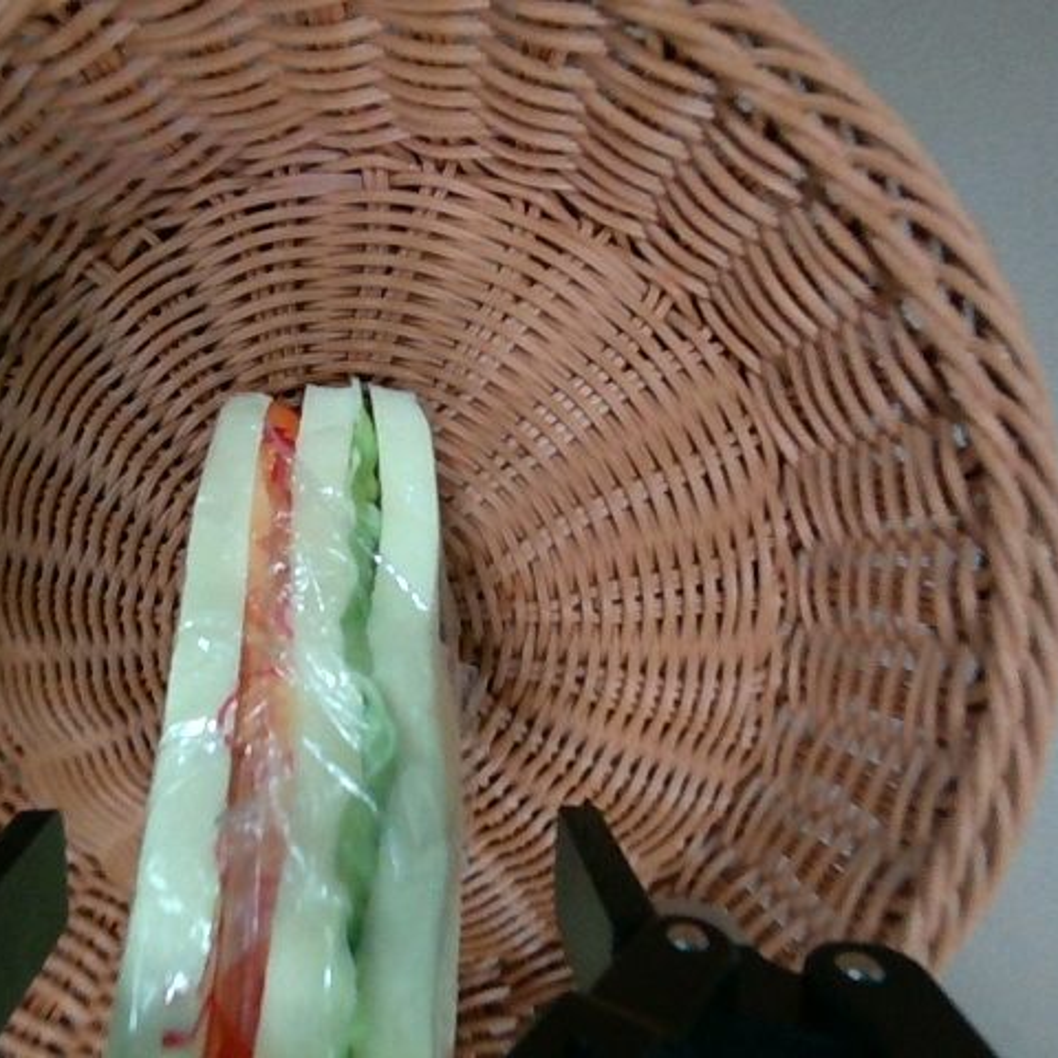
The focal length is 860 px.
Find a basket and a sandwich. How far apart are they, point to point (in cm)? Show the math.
Basket: pixel (702, 329), depth ≈ 19.5 cm
Sandwich: pixel (294, 909), depth ≈ 12.5 cm
Gap in the image plane ≈ 13.2 cm
Depth gap = 19.5 − 12.5 = 7.0 cm
Distance = √(gap in the image plane² + depth gap²) = √(13.2² + 7.0²) = 14.9 cm
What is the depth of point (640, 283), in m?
0.194
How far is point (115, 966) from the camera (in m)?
0.232
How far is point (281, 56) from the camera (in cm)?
17.3
